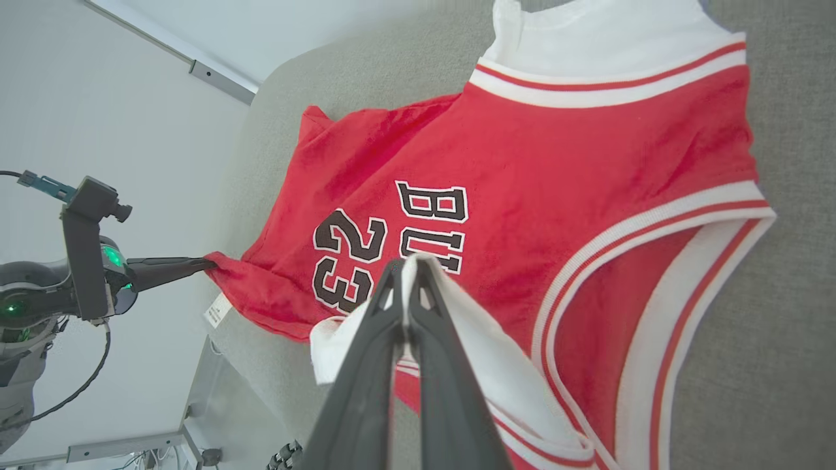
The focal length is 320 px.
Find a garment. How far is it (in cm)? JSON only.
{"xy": [564, 177], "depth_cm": 18.5}
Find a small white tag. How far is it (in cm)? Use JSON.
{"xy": [219, 309], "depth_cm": 48.5}
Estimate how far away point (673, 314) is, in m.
0.15
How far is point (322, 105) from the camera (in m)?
0.41
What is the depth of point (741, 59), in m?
0.14
